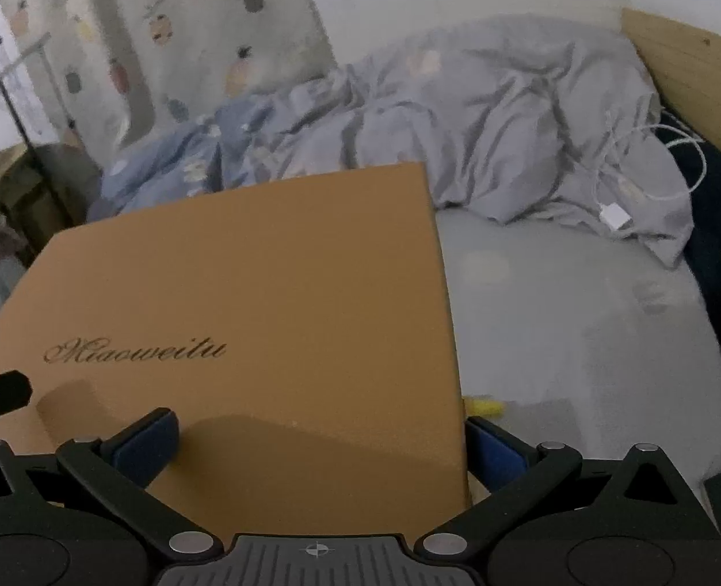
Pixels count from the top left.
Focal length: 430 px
- depth margin the spot at [679, 183] over the spot at [485, 526]: 0.643 m
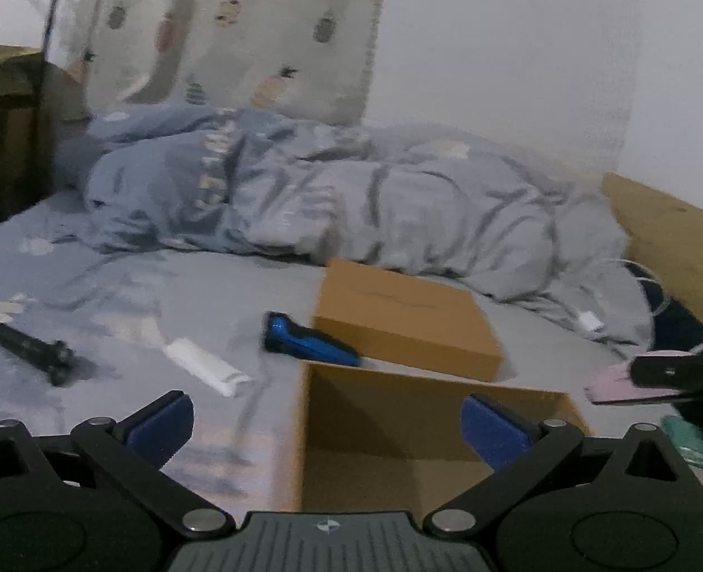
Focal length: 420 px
- depth margin the spot at [240, 23] over the spot at [471, 425]: 1.013 m
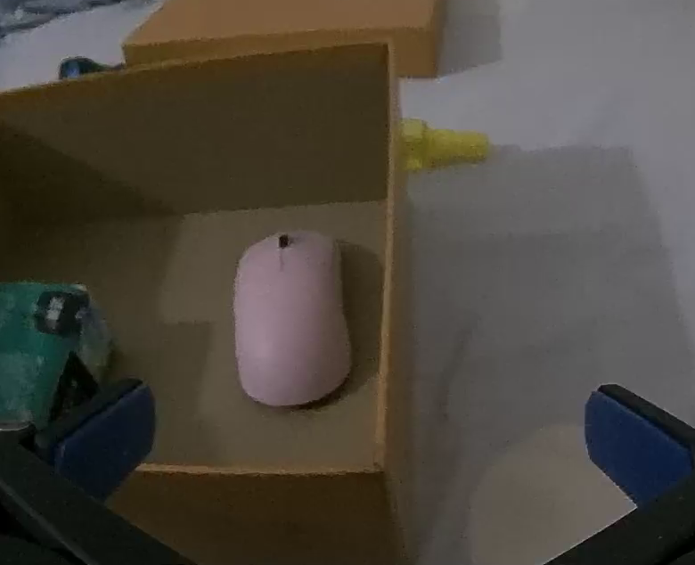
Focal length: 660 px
- depth margin the spot at [208, 172] over the spot at [647, 357]: 0.100 m
